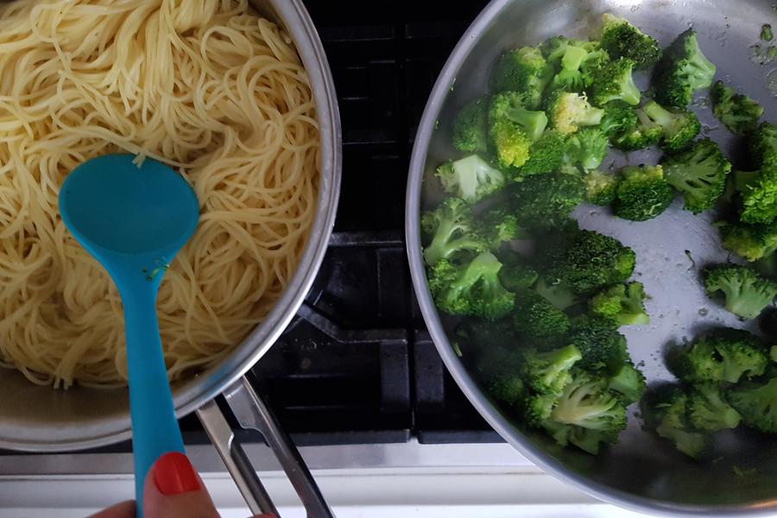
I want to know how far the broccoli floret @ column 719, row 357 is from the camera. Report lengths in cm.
about 45.0 centimeters

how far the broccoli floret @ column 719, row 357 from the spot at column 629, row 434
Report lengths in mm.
about 64 millimeters

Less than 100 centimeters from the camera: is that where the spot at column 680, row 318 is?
yep

